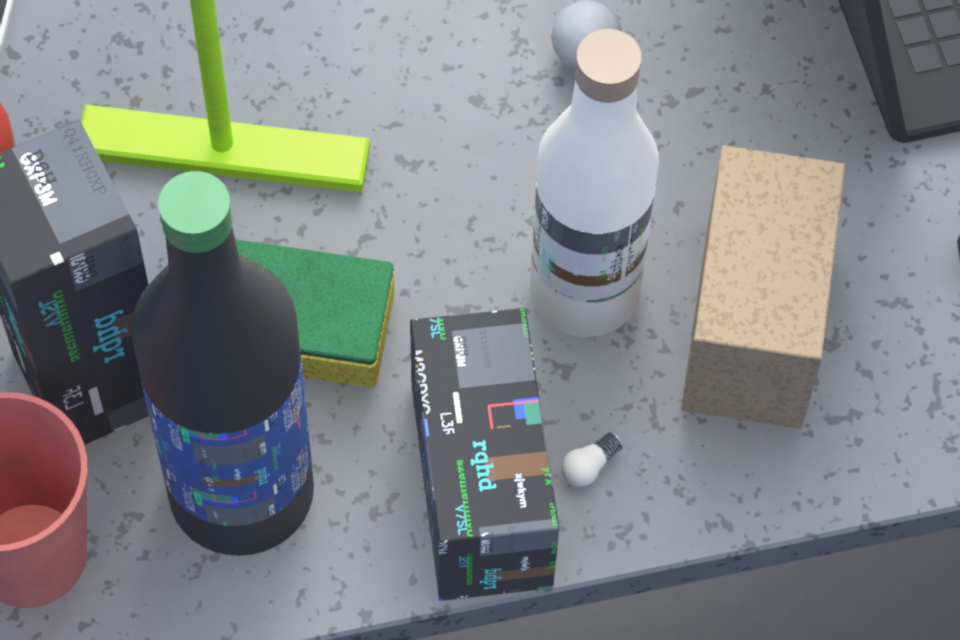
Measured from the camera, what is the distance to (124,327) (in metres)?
1.320

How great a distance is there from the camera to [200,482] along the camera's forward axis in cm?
130.1

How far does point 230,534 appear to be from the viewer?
1.355 m

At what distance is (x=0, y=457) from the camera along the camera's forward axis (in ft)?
4.411

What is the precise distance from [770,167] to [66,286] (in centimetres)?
37.5

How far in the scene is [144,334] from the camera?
47.80 inches

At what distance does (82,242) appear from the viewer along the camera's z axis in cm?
124.3

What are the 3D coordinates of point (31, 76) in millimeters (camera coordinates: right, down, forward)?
(-252, -137, 1510)

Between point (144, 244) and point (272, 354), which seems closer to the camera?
point (272, 354)

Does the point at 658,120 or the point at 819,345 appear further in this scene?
the point at 658,120

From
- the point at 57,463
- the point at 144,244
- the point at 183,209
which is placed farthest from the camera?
the point at 144,244

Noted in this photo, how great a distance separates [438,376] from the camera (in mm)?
1340

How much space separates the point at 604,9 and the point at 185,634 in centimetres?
41.9

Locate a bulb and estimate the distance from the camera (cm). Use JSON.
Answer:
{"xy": [590, 459], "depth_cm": 138.7}

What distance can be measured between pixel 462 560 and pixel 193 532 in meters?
0.146

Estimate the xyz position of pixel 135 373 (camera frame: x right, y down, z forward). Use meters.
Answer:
(-0.175, 0.027, 1.366)

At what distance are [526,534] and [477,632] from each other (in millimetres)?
956

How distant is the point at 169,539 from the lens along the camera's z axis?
1.384 m
